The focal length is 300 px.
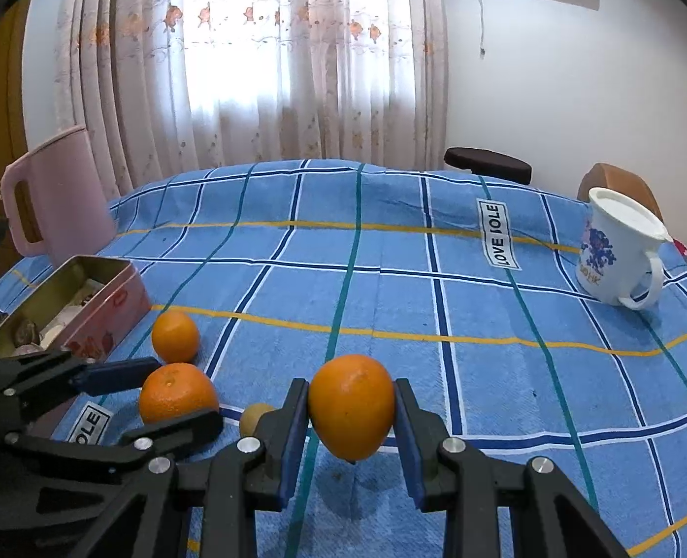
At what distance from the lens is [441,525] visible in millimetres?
95

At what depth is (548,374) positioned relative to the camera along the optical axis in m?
0.158

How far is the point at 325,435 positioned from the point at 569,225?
0.360 m

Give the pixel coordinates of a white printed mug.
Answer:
(620, 251)

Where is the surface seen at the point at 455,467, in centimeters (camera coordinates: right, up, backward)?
(3.0, -4.8, -6.4)

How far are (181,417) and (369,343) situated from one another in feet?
0.411

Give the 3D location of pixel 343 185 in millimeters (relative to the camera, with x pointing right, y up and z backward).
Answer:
(-1, 111, -348)

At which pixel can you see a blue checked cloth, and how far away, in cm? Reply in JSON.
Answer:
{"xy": [394, 295], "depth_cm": 23.7}

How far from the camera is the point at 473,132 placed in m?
2.043

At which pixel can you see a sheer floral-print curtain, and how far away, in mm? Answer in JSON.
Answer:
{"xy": [266, 69], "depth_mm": 1049}

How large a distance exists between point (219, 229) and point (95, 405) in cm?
25.9

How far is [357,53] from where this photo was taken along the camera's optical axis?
132.0cm

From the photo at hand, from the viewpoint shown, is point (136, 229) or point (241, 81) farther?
point (241, 81)

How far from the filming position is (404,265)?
0.273m

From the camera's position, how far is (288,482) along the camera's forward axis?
0.219 feet

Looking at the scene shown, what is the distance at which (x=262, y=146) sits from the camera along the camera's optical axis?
120.0cm

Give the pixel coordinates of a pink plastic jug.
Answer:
(56, 192)

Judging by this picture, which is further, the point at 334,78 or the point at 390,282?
the point at 334,78

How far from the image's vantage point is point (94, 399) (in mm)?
149

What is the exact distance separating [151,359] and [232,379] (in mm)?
54
